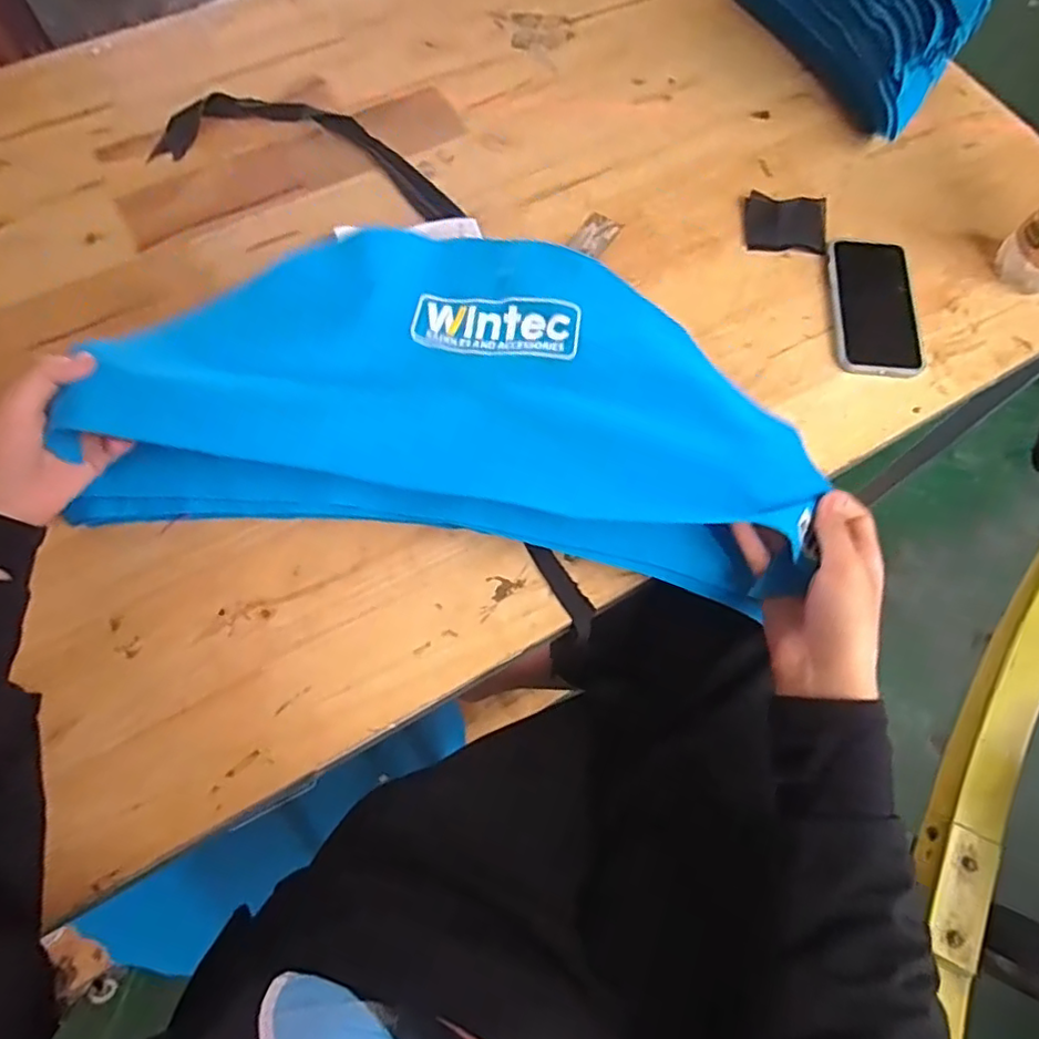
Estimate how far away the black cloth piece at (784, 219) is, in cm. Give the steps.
Opposite edges: (741, 223), (826, 223)
True size across the view ≈ 8.2 cm
Size in the image = 826 - 741 = 85 px
Focal length ≈ 650 px
Distance = focal length · true size / size in the image = 650 · 8.2 / 85 = 62.7 cm
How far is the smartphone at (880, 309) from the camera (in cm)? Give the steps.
Opposite edges: (866, 241), (881, 376)
True size across the view ≈ 12.2 cm
Size in the image = √((881 - 866)² + (376 - 241)²) = 136 px
Distance = focal length · true size / size in the image = 650 · 12.2 / 136 = 58.3 cm
